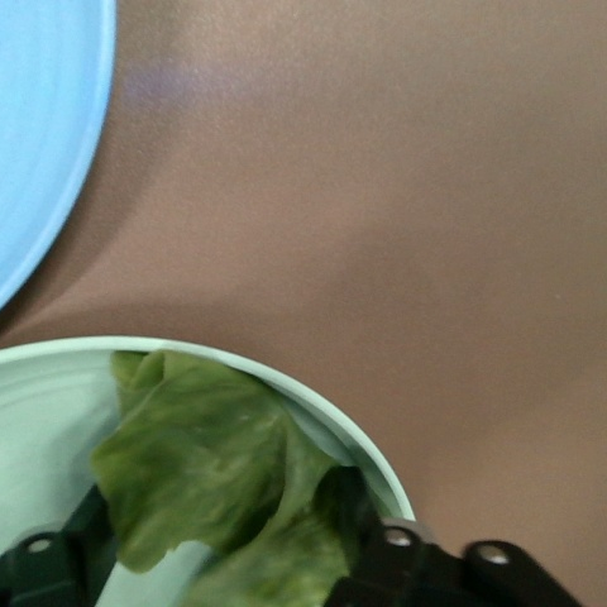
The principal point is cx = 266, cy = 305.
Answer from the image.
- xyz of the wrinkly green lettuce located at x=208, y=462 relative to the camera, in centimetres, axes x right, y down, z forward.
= [-1.5, 4.2, 13.0]
